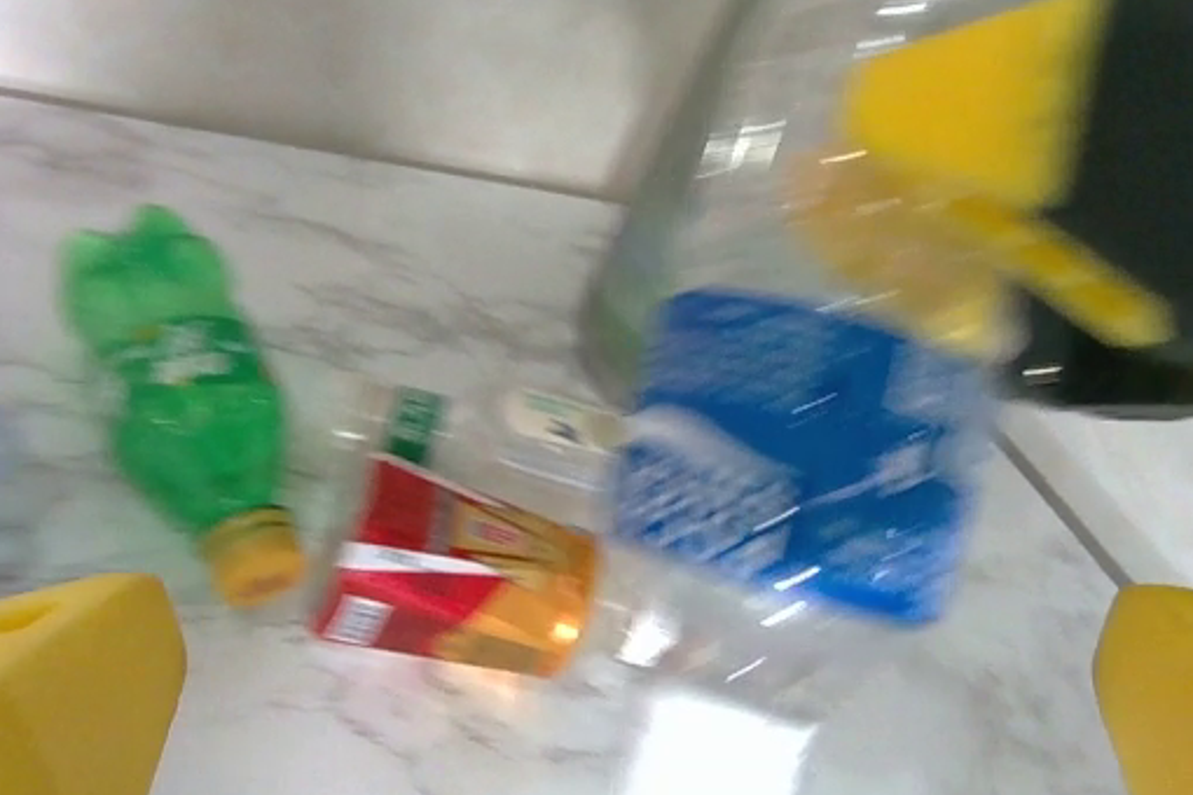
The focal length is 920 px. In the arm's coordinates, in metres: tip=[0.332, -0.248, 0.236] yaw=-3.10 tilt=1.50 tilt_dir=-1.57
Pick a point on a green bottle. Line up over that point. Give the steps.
Green bottle: pixel (174, 372)
Where the gripper would land: below the image
Gap right in the image ≈ -0.093 m
Gap up in the image ≈ 0.182 m
Image right, in the arm's axes = (cos(yaw), sin(yaw)) = (cos(-3.10), sin(-3.10)) = (-0.999, -0.042)
Image up, in the arm's axes = (-sin(yaw), cos(yaw)) = (0.042, -0.999)
Move = gap right * image right + gap up * image up = -0.093 * (-0.999, -0.042) + 0.182 * (0.042, -0.999) = (0.101, -0.178) m
New position = tip + move = (0.332, -0.248) + (0.101, -0.178) = (0.433, -0.426) m
Length of the move = sqrt(0.101^2 + (-0.178)^2) = 0.205 m
Lined up before moving (within 0.02 m)? 0.205 >= 0.02, so no
